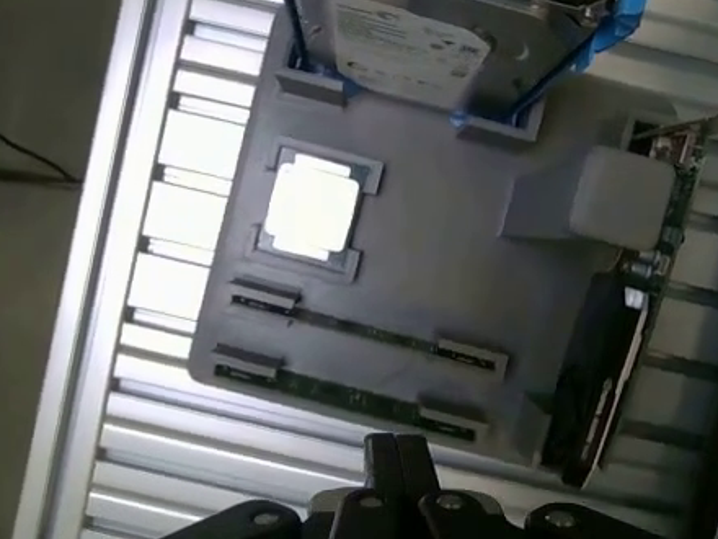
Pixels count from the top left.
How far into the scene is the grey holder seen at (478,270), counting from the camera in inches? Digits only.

13.3

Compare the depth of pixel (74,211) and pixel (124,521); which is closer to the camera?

pixel (124,521)

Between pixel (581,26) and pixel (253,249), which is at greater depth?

pixel (253,249)

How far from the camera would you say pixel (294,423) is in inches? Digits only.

13.8

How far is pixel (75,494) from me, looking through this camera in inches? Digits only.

13.9

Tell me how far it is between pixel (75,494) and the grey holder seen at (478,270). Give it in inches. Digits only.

10.0

